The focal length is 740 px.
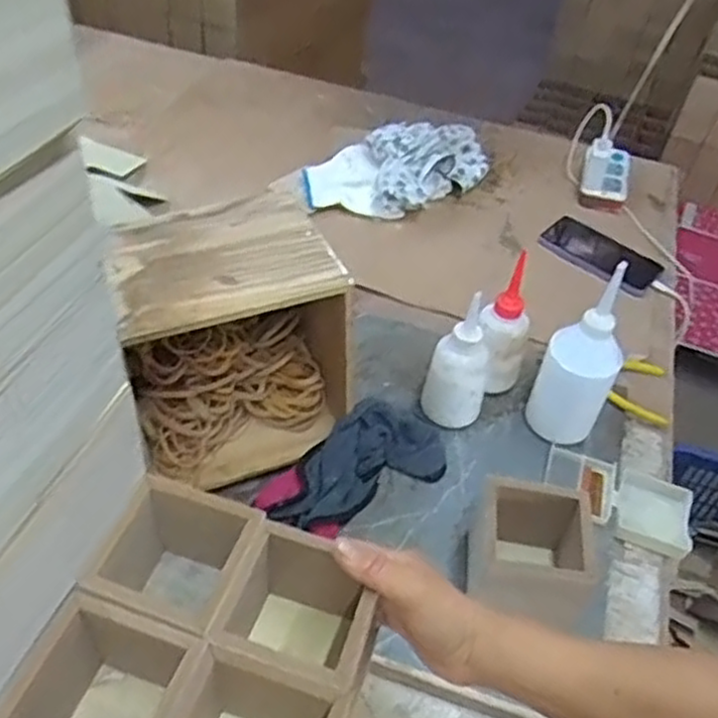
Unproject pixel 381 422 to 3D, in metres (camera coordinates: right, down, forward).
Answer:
(0.022, 0.061, 0.712)

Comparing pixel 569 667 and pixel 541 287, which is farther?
pixel 541 287

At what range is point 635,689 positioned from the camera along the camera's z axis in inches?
15.74

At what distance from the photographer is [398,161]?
100.2cm

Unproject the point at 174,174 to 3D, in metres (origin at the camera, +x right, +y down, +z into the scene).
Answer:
(-0.262, -0.262, 1.052)

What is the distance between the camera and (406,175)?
998mm

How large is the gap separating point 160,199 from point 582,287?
58.7cm

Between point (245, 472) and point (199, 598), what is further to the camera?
point (245, 472)

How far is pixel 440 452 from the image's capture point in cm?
73.6

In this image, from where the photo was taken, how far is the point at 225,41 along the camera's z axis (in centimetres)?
167.2

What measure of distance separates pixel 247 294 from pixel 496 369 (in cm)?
31.1

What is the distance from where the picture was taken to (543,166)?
1134 millimetres

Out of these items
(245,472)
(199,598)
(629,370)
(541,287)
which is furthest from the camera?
(541,287)

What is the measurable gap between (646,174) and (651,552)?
2.235ft

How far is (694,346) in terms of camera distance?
1.72m

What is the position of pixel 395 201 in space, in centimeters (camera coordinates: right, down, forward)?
(5.0, -21.2, 99.2)

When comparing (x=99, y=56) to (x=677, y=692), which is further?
(x=99, y=56)

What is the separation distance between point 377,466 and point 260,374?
0.14 meters

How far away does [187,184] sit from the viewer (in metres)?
1.05

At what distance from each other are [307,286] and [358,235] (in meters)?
0.45

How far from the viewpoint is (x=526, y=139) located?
118.0 centimetres

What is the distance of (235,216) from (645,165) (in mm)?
773

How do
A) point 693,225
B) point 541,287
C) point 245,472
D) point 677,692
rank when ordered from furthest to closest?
point 693,225 > point 541,287 > point 245,472 > point 677,692
